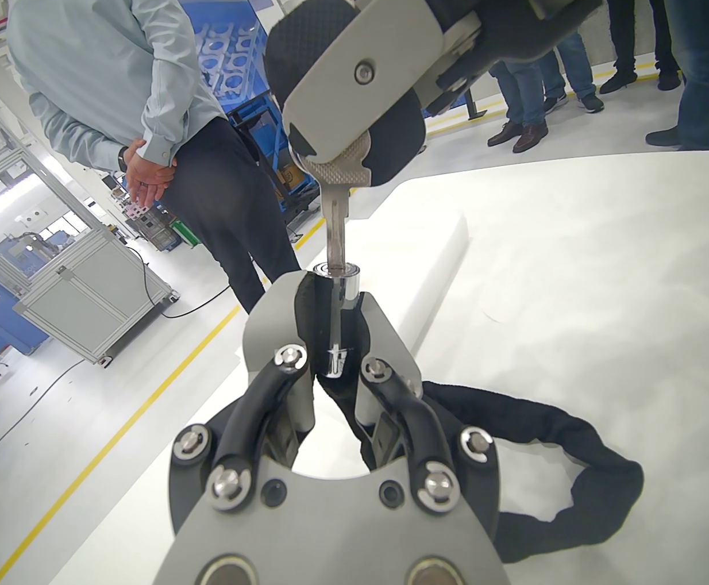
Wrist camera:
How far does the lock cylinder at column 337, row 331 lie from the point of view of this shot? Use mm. 114 mm
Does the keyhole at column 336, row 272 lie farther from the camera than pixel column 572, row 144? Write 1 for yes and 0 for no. 0
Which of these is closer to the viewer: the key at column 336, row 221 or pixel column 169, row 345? the key at column 336, row 221
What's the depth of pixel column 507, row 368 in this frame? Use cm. 24.7 cm
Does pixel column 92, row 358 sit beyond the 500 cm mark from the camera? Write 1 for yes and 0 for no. 0
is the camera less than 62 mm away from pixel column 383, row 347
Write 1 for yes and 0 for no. 0
